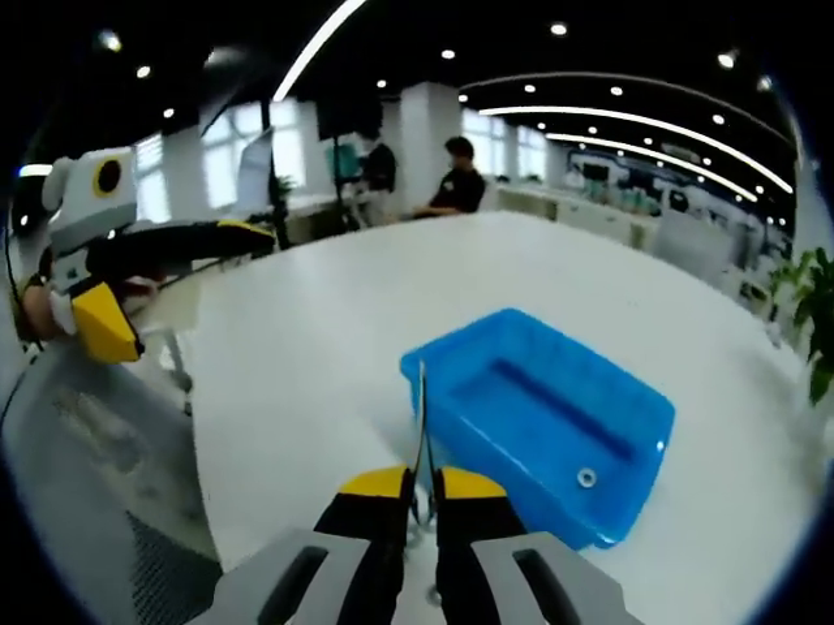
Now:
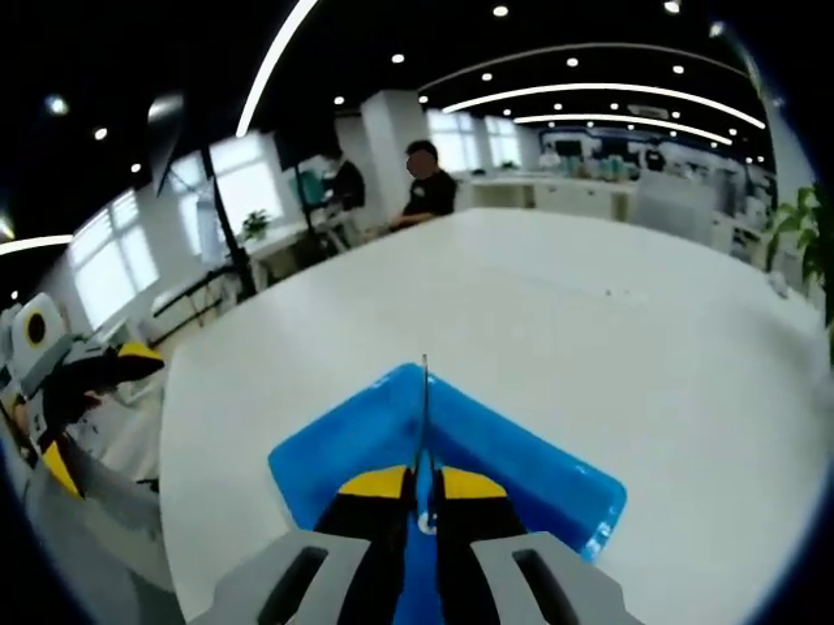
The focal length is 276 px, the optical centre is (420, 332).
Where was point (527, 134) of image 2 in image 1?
[556, 151]
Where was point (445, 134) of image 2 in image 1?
[476, 136]
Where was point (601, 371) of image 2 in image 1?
[629, 353]
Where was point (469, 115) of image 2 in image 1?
[504, 121]
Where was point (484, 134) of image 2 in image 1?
[514, 143]
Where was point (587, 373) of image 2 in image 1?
[619, 351]
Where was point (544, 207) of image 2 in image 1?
[566, 223]
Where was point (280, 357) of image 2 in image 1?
[341, 301]
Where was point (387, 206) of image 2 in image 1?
[413, 194]
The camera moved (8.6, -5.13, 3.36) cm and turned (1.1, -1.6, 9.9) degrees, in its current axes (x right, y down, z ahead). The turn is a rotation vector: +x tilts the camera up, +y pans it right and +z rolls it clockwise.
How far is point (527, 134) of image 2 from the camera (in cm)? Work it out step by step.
In image 1: (556, 151)
Lens distortion: too large to triangulate
Depth ~ 478.3 cm
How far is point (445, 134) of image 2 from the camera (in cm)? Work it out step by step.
In image 1: (476, 136)
Lens distortion: too large to triangulate
Depth ~ 397.7 cm
